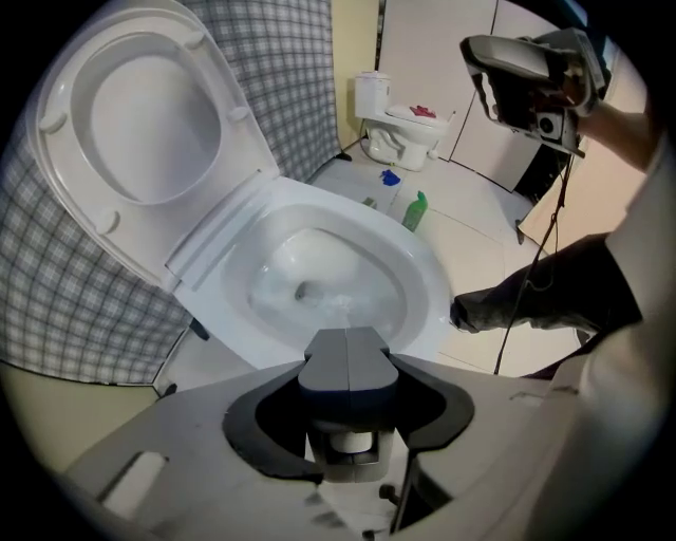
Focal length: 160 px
[request] Next: the surface at column 298, row 226 or the surface at column 362, row 387, which is closer to the camera?
[reply] the surface at column 362, row 387
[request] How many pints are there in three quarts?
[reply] There are six pints in three quarts.
[request] Check whether the distance from the camera to the surface at column 239, row 328 is below 0.3m. Yes or no?
[reply] yes
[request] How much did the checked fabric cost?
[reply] I can't tell the fabric's price from the photo.
[request] distance from camera to the bowl @ column 318, row 265?
[reply] 0.434m
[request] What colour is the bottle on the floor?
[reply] The bottle is green.
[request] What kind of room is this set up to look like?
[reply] A bathroom
